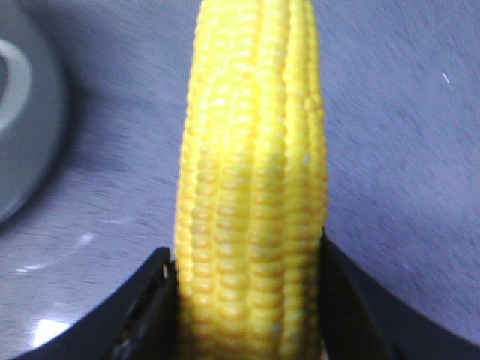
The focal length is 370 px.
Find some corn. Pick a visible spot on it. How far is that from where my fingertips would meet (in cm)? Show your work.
Where the fingertips would meet: pixel (247, 272), depth ≈ 11.7 cm
Corn: pixel (252, 195), depth ≈ 9.7 cm
Ahead = object depth − fingertip depth = 9.7 − 11.7 = -2.0 cm
Right of the fingertips ≈ 0.1 cm
Down from the fingertips ≈ -2.6 cm
Distance = √(ahead² + right² + down²) = √((-2.0)² + 0.1² + (-2.6)²) = 3.3 cm
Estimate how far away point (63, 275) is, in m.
0.309
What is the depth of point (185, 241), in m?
0.101
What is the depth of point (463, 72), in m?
0.365
